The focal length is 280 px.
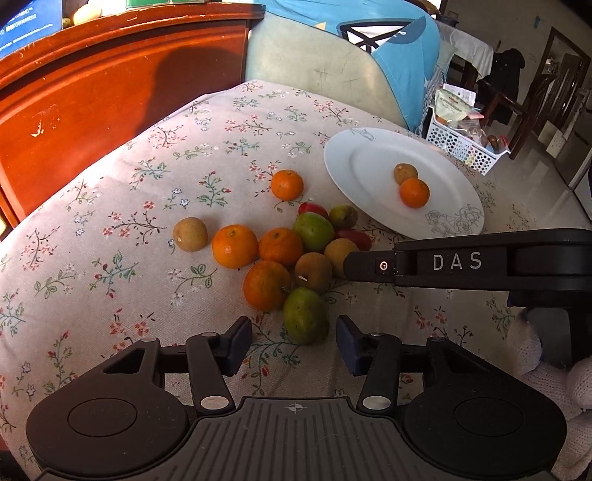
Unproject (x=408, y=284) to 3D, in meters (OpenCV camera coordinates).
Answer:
(0.046, 0.012, 0.107)

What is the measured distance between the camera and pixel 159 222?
0.214 metres

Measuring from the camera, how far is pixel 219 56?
1.156 ft

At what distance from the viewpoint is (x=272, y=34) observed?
0.375m

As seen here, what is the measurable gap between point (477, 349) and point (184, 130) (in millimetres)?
399

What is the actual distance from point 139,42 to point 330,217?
0.312 meters

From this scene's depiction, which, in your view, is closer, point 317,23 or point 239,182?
point 239,182

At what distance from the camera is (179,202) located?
0.762 feet

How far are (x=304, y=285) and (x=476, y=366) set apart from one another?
0.124m

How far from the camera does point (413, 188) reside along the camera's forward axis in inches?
10.01

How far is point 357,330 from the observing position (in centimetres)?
11.6

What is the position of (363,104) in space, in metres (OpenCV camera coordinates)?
(0.111, -0.253, 0.405)

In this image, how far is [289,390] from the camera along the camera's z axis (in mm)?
149

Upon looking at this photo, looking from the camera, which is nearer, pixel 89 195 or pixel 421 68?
pixel 89 195

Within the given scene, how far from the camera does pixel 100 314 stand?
15.5 centimetres

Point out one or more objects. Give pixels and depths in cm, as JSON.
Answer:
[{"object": "floral tablecloth", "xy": [110, 192], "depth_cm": 22.8}, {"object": "single orange", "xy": [286, 184], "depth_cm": 24.0}, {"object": "green mango", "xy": [306, 315], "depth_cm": 16.1}, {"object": "brown round fruit", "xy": [313, 272], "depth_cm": 18.2}, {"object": "white perforated basket", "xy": [462, 147], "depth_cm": 105.4}, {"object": "white plate", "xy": [343, 155], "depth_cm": 30.0}]

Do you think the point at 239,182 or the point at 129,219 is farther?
the point at 239,182

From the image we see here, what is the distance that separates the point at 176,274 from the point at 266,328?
7.6 centimetres
